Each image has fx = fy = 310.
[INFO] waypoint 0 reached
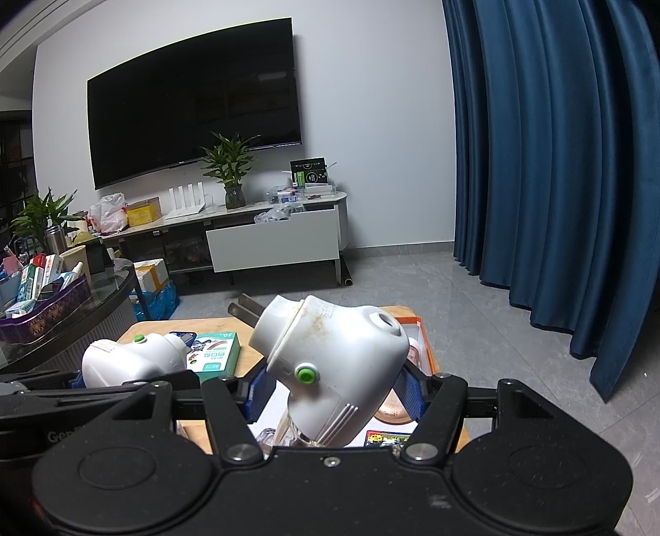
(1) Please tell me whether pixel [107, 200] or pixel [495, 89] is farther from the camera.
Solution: pixel [107, 200]
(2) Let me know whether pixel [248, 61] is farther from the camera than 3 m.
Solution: no
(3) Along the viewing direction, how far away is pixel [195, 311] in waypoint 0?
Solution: 1.47 m
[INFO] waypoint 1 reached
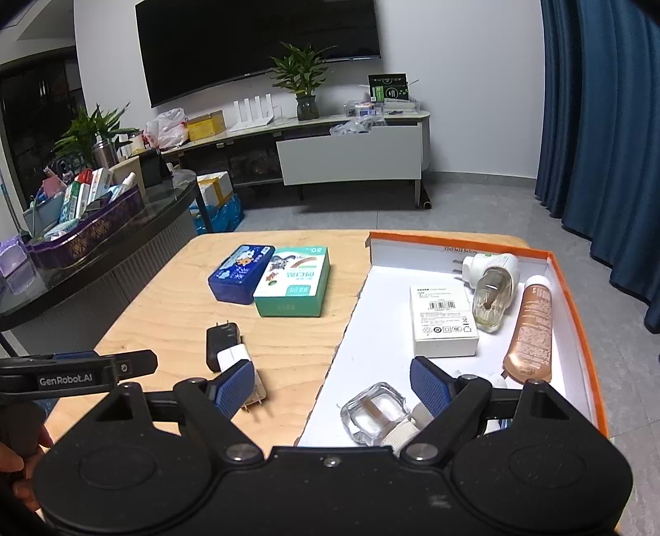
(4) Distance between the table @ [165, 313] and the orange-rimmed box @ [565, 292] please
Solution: 0.49 m
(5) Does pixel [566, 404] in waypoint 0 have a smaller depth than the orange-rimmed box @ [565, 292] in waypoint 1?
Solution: no
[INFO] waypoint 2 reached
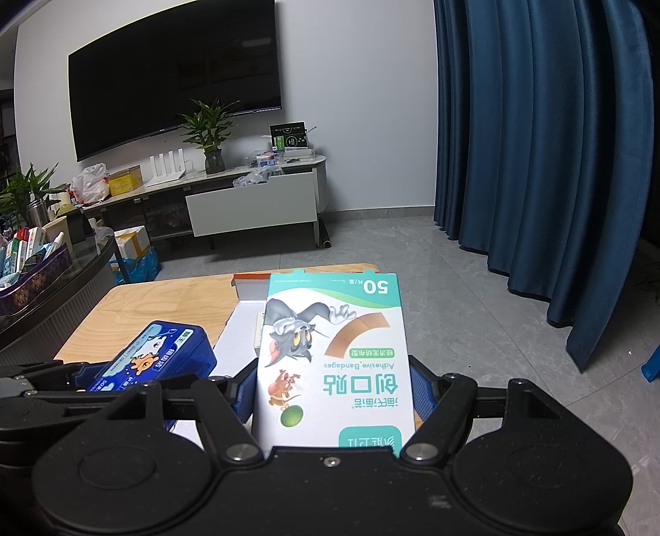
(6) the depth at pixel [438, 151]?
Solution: 1.59 m
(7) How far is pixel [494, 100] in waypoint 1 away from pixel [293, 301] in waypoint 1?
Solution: 1.68 m
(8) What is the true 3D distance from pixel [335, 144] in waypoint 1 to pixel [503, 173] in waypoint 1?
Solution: 1.07 m
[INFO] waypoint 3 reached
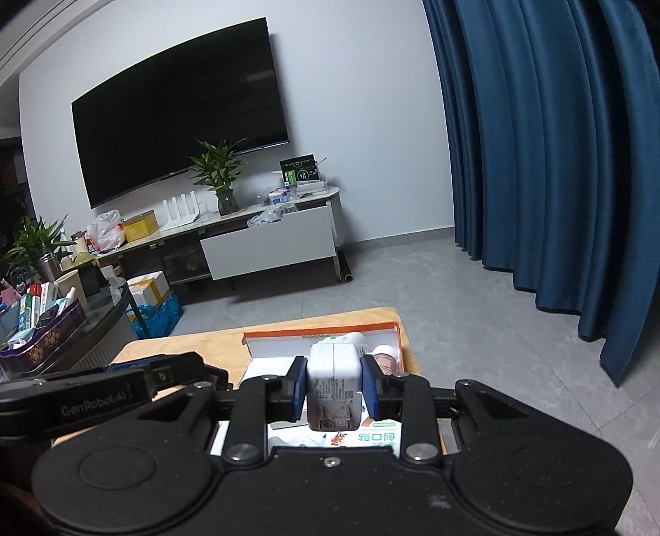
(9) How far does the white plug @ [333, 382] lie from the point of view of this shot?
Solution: 0.12 m
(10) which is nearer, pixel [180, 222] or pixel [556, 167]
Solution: pixel [556, 167]
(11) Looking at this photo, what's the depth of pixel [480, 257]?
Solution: 1.53 m
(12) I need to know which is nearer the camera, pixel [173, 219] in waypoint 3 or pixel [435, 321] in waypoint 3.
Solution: pixel [435, 321] in waypoint 3
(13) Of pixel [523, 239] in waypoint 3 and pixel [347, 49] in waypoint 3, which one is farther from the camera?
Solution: pixel [347, 49] in waypoint 3
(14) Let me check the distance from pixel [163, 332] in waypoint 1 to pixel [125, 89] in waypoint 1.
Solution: 2.21 m
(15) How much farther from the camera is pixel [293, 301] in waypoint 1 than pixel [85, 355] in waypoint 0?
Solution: 0.19 m
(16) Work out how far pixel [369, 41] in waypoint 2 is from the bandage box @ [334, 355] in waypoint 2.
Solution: 1.89 m
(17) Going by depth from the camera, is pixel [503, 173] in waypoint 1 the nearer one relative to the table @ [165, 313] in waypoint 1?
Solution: no
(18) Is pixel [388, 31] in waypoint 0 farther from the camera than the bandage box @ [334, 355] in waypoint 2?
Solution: yes
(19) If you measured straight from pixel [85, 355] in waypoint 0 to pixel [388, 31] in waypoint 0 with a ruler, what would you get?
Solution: 2.03 m
